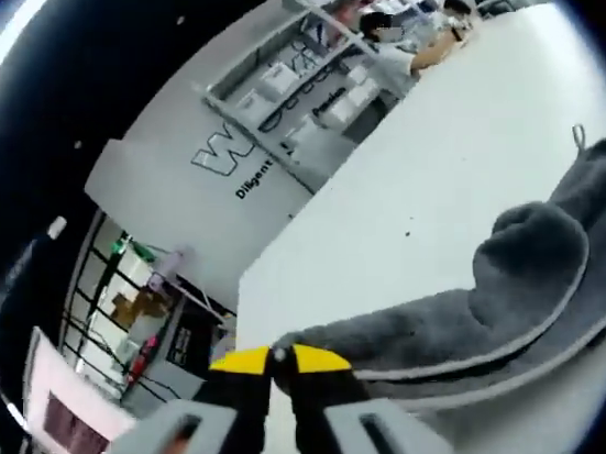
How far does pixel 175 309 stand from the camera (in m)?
1.976

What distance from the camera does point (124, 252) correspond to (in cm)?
255.1

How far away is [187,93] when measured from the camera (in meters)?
2.064

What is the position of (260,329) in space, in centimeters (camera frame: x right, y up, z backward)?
(-11.0, -26.4, -55.1)

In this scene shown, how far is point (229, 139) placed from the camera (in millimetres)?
2302

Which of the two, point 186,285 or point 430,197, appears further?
point 186,285

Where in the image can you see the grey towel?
[516,296]

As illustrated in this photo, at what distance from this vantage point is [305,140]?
1.407 m

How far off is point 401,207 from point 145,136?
2.689 m

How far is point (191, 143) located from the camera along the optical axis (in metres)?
2.202

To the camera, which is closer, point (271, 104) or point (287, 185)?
point (271, 104)

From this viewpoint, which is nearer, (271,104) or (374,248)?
(374,248)

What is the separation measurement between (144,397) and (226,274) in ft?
5.469

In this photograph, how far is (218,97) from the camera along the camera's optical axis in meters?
1.982

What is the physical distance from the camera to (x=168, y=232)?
2.261 m

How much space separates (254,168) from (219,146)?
46.5 cm

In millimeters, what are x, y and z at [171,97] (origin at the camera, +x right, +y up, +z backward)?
(-1464, 1508, -2016)

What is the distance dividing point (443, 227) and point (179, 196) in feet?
8.226
